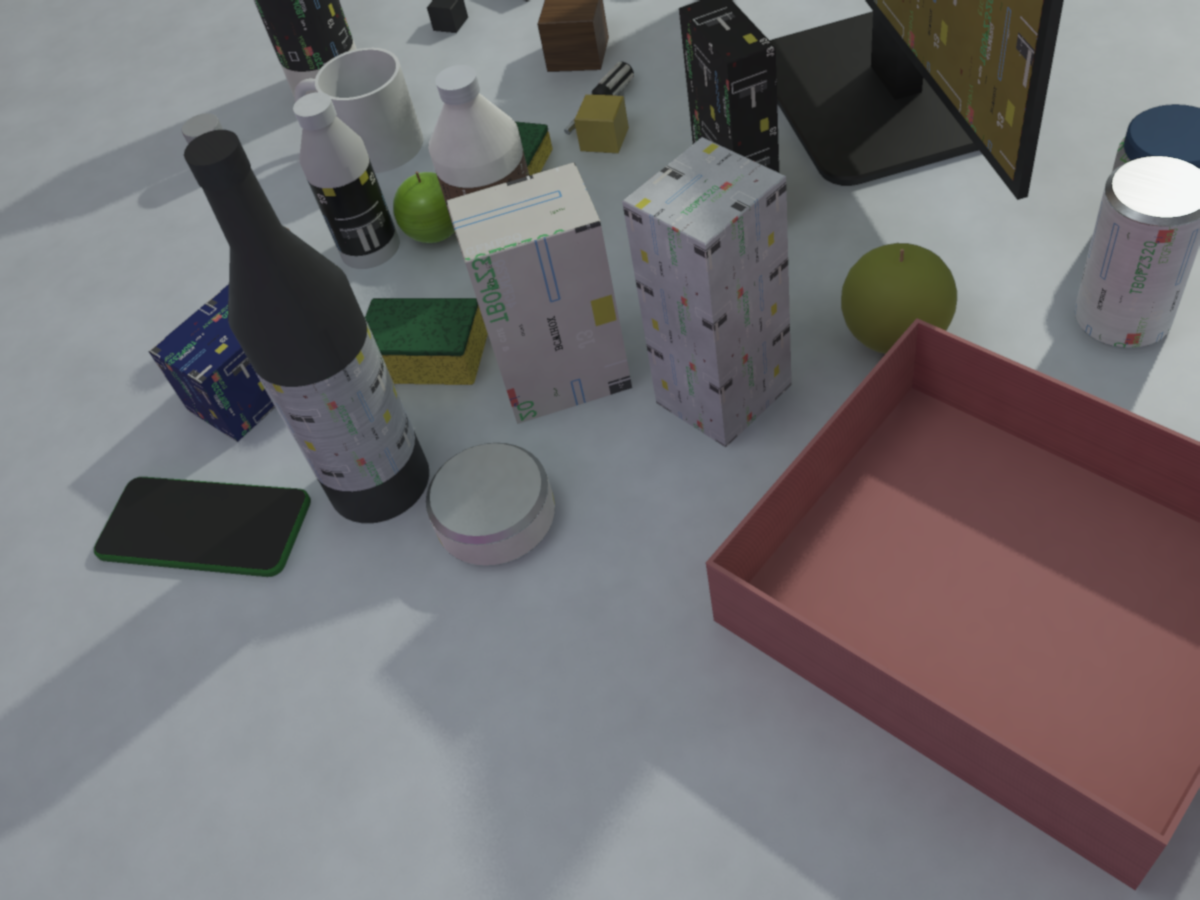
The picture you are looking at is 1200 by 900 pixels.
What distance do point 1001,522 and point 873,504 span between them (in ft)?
0.266

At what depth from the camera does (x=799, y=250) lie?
930mm

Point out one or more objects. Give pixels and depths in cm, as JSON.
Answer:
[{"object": "box", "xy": [730, 80], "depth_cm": 81.7}, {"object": "block", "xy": [447, 15], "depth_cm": 118.4}]

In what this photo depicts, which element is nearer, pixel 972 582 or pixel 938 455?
pixel 972 582

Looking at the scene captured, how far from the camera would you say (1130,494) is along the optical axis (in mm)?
745

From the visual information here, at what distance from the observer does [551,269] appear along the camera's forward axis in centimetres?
75.7

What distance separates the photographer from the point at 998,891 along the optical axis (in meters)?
0.614

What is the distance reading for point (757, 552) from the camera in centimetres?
73.4

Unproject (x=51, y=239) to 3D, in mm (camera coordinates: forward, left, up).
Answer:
(1086, 514, 197)

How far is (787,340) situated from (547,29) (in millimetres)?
468

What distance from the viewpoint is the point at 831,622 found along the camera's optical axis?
72.1 centimetres

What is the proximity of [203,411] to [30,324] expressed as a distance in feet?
0.803

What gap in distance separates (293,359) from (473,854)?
30.8 centimetres

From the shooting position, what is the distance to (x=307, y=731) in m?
0.732

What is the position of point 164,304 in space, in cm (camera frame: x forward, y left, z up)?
(100.5, 37.8, 12.6)

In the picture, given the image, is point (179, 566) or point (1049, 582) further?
point (179, 566)

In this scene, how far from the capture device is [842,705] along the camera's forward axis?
0.690 m

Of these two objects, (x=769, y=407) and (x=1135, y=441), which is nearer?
(x=1135, y=441)
